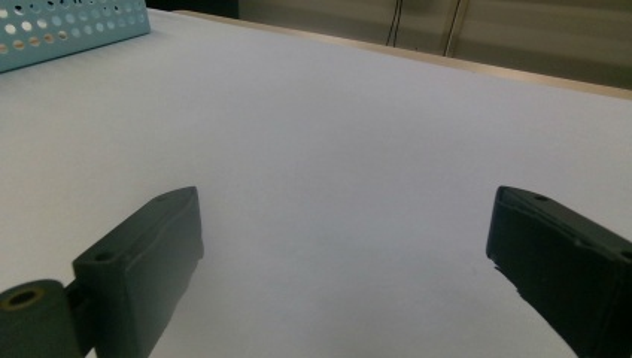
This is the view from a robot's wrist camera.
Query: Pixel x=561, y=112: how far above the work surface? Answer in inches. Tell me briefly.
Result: Relative to the work surface, the height of pixel x=561, y=112 is 0.0 inches.
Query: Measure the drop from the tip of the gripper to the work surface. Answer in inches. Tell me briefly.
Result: The tool tip's height over the work surface is 2.5 inches.
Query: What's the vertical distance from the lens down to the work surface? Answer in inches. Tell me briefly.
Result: The lens's height over the work surface is 5.5 inches.
